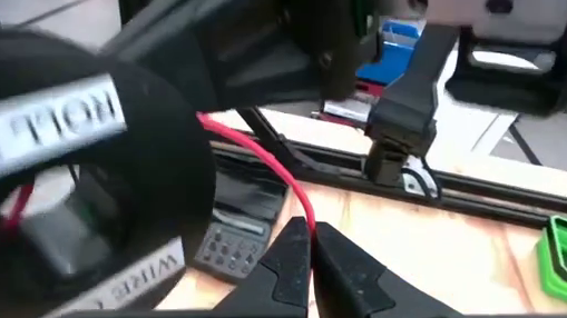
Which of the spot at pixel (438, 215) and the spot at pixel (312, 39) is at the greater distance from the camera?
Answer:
The spot at pixel (438, 215).
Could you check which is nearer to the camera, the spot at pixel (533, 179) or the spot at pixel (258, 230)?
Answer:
The spot at pixel (258, 230).
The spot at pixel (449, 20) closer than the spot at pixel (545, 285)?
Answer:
Yes.
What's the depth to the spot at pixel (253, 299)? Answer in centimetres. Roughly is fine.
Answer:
6 cm.
